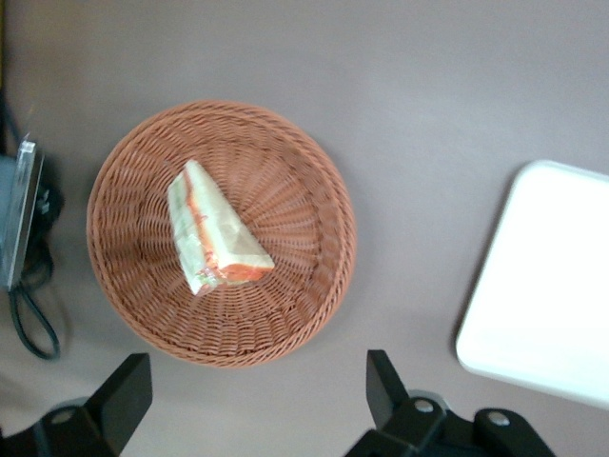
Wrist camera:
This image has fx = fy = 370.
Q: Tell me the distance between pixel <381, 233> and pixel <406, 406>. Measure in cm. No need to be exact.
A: 35 centimeters
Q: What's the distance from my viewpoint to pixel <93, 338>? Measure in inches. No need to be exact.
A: 19 inches
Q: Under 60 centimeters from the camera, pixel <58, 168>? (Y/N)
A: Y
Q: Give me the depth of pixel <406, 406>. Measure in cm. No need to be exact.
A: 11 centimeters
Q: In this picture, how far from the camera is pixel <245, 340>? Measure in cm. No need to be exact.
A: 44 centimeters
